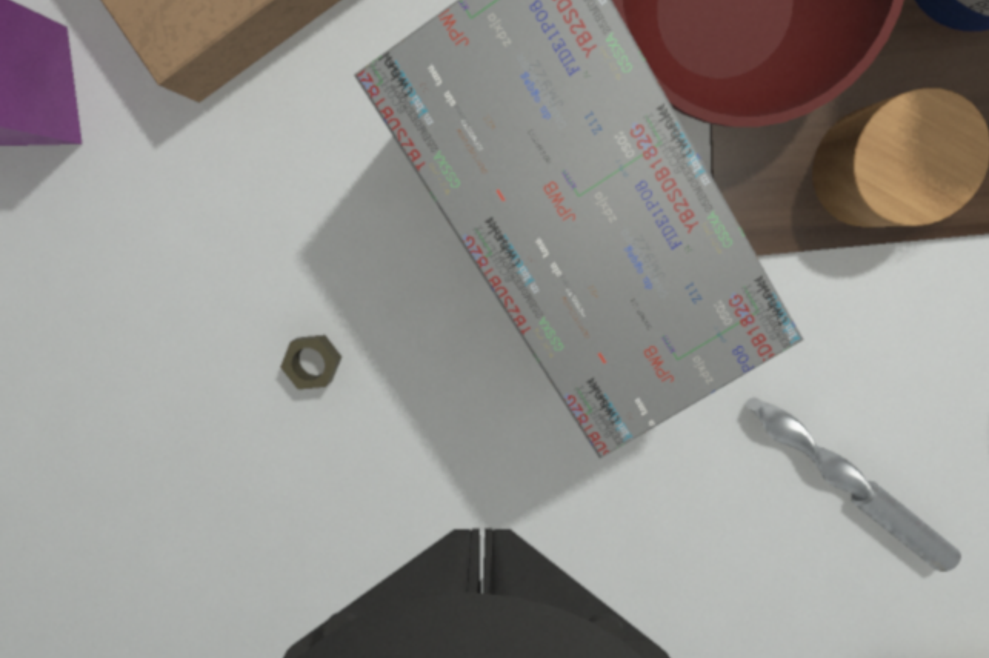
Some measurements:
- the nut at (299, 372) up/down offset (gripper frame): up: 9 millimetres
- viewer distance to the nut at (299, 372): 246 millimetres
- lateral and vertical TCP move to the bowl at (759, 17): right: 92 millimetres / up: 137 millimetres
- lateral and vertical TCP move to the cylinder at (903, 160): right: 133 millimetres / up: 88 millimetres
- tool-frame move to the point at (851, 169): right: 117 millimetres / up: 85 millimetres / forward: 97 millimetres
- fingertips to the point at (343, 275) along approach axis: 124 millimetres
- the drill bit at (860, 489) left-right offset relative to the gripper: right: 145 millimetres
